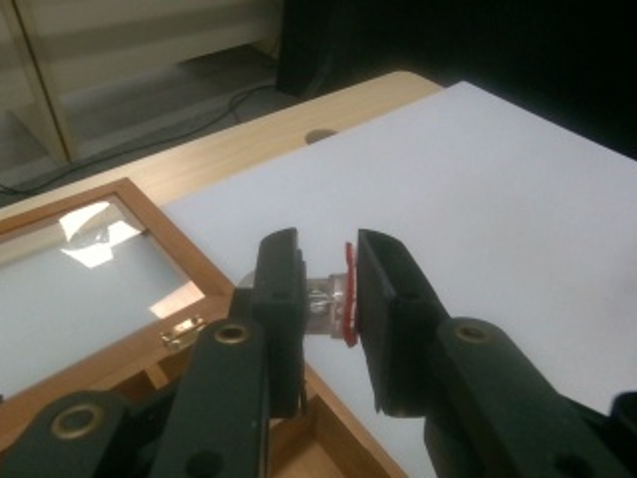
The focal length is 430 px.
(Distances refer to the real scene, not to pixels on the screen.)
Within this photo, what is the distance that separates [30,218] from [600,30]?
752 mm

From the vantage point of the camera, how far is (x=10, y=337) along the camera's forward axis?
0.876 feet

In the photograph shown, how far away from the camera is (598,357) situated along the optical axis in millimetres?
322

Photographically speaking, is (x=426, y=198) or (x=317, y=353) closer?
(x=317, y=353)

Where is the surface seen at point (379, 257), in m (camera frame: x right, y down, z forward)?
(0.012, 0.004, 0.089)

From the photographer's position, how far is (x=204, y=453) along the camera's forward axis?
0.05 m

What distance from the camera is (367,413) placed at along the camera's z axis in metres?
0.27

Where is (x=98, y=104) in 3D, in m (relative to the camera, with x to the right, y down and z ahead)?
(-0.896, -0.548, 1.692)

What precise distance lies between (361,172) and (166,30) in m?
1.28

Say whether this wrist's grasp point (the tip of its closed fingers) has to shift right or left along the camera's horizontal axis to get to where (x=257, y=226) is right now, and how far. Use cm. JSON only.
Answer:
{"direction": "left", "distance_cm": 5.4}

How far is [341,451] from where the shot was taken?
22.8 cm

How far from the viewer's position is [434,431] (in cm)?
7.4

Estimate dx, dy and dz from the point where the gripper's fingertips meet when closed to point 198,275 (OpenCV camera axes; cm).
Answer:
(-7.9, 1.6, 16.0)

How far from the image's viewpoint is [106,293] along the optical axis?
301 mm

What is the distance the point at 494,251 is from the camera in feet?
1.26

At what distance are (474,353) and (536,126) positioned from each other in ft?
1.86

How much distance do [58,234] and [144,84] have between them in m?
1.75

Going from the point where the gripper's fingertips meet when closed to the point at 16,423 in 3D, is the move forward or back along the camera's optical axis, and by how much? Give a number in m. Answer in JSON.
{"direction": "forward", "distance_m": 0.076}

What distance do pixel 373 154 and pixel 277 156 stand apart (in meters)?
0.10

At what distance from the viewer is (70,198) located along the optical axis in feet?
1.13

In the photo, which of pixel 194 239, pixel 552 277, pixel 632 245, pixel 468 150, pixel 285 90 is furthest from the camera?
pixel 285 90

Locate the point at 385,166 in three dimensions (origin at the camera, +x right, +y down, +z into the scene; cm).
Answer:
(6.8, -7.5, 45.6)

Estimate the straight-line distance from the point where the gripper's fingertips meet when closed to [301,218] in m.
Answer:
0.27

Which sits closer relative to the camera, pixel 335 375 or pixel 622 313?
pixel 335 375

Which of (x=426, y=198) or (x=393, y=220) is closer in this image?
(x=393, y=220)

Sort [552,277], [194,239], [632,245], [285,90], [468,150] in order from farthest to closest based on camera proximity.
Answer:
[285,90], [468,150], [632,245], [552,277], [194,239]

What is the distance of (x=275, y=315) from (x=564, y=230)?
41.7cm
